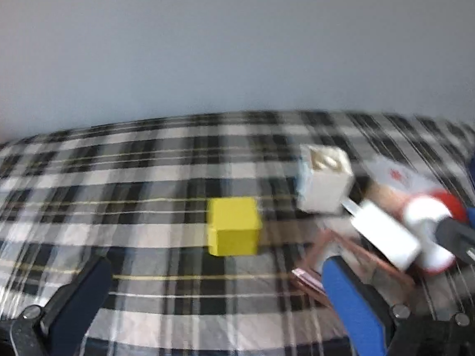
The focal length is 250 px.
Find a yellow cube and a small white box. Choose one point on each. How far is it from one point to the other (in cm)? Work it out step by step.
Yellow cube: at (233, 226), depth ≈ 14.7 cm
Small white box: at (325, 179), depth ≈ 15.8 cm
Difference across the image ≈ 6.9 cm
Depth difference = 15.8 - 14.7 = 1.1 cm
Distance = sqrt(difference across the image^2 + depth difference^2) = sqrt(6.9^2 + 1.1^2) = 7.0 cm
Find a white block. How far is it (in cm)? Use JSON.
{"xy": [386, 234], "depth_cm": 12.6}
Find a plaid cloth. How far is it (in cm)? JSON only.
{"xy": [182, 317], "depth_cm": 13.1}
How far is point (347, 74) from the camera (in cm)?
27.4
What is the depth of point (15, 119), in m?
0.30
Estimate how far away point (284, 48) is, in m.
0.26
